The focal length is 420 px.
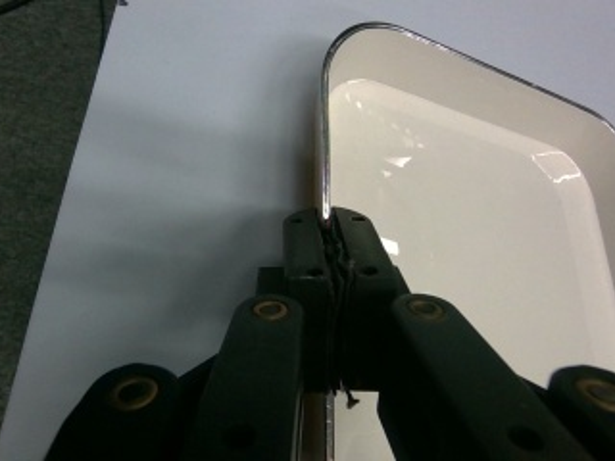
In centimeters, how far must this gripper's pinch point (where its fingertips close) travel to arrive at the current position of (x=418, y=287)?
3.2

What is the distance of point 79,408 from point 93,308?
4.2 centimetres

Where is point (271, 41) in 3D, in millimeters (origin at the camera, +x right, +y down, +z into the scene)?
(-12, -62, 136)

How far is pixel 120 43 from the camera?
0.366ft

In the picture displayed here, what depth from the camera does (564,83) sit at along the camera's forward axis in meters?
0.21

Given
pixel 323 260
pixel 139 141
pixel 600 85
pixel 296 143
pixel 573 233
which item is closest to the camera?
pixel 323 260

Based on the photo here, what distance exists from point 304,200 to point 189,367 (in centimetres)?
5.6

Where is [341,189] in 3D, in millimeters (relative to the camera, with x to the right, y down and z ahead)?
(9, -12, 121)

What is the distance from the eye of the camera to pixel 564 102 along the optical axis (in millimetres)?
165

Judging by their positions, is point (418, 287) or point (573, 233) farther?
point (573, 233)

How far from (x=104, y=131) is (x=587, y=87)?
8.93 inches

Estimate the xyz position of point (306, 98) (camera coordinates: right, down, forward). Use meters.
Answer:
(0.000, -0.042, 0.134)

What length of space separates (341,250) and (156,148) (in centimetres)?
5.6

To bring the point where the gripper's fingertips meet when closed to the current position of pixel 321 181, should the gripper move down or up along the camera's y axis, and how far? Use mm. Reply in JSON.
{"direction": "up", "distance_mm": 19}

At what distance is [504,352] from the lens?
134 mm

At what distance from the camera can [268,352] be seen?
0.06m

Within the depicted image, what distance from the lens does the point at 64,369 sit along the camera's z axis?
8.5 centimetres

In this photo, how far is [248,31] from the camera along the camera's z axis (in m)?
0.13

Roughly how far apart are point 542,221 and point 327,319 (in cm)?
13.0

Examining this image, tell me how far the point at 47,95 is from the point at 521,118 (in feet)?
2.55

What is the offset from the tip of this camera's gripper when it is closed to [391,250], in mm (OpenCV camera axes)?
(21, -2, 10)

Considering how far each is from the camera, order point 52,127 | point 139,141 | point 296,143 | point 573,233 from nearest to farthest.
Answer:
1. point 139,141
2. point 296,143
3. point 573,233
4. point 52,127

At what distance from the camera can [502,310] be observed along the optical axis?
140 millimetres

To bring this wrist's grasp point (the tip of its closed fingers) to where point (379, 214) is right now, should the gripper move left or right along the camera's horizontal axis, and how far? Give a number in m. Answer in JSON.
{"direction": "right", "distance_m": 0.018}

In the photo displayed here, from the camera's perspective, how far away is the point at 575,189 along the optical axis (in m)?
0.18

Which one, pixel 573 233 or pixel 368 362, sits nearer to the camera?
pixel 368 362
